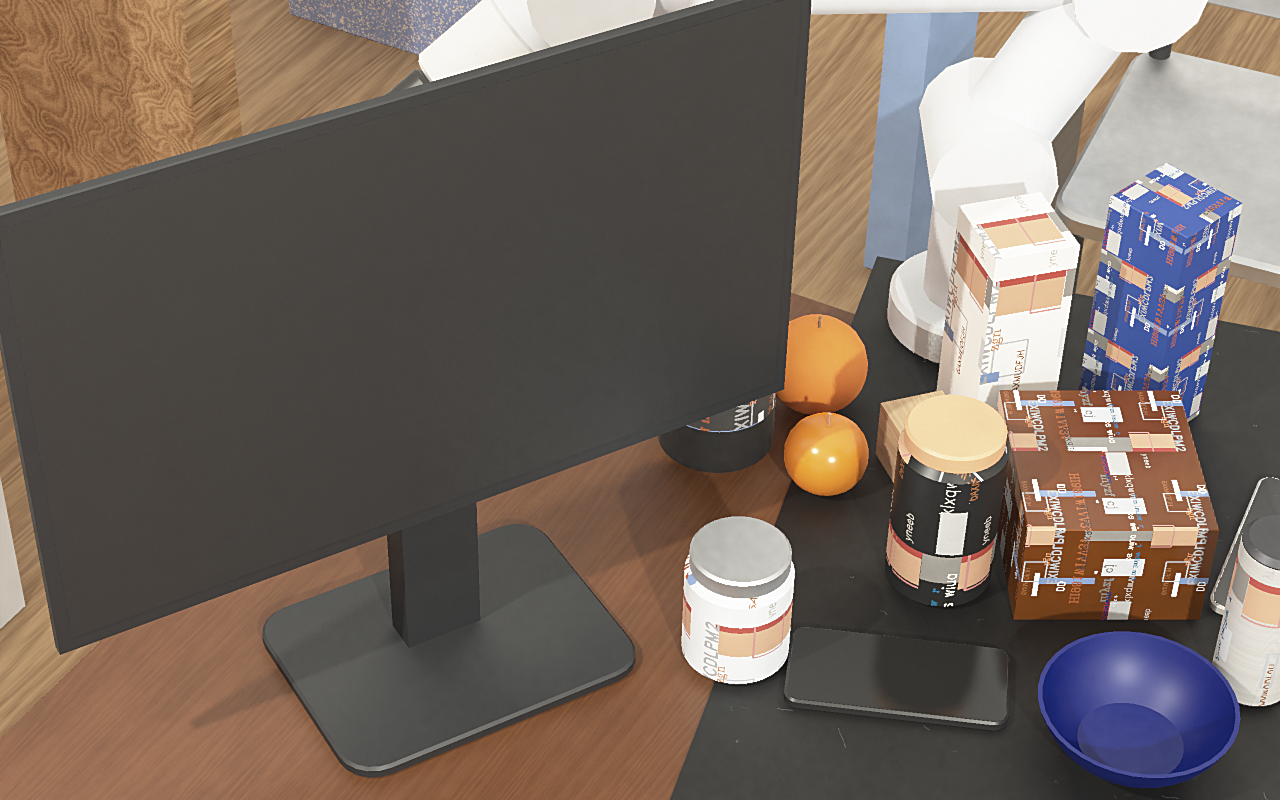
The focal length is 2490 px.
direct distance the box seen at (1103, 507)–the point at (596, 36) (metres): 0.51
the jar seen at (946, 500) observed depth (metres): 1.68
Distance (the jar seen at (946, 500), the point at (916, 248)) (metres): 1.96
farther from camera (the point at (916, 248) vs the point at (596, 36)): point at (916, 248)
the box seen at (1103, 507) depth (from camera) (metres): 1.71
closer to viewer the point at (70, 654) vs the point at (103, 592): point at (103, 592)
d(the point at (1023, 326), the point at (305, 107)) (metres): 2.32
